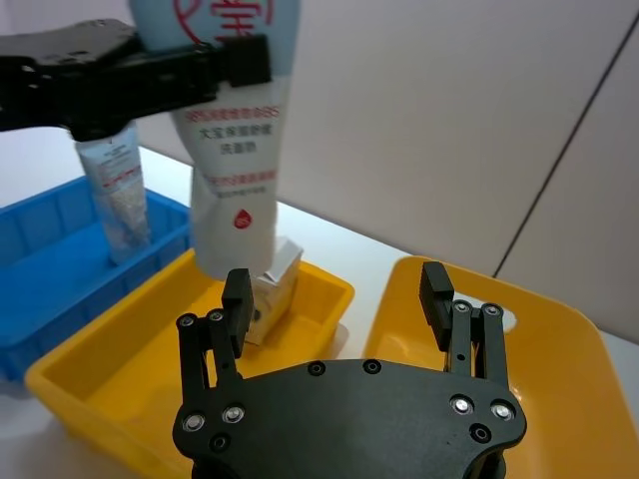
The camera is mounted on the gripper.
what is distance of the spot at 481,292 to the camera
[A] 0.136m
[B] 0.408m
[C] 0.709m
[D] 0.235m
Answer: B
Give the depth of the spot at 422,431 relative to the camera.
[A] 0.096m
[B] 0.182m
Answer: A
Straight-line distance, the spot at 422,431 to the spot at 89,291?
[A] 0.921m
[B] 0.571m
[C] 0.355m
[D] 1.483m
Answer: C
I want to know how far the spot at 220,427 is from the camera.
[A] 0.189m
[B] 0.103m
[C] 0.056m
[D] 0.346m
Answer: B
How far does the camera sit from the spot at 560,388?
[A] 0.137m
[B] 0.388m
[C] 0.194m
[D] 0.274m
Answer: B
quick q: the spot at 177,367 under 0.2m from the cam?
[A] No
[B] Yes
Answer: A
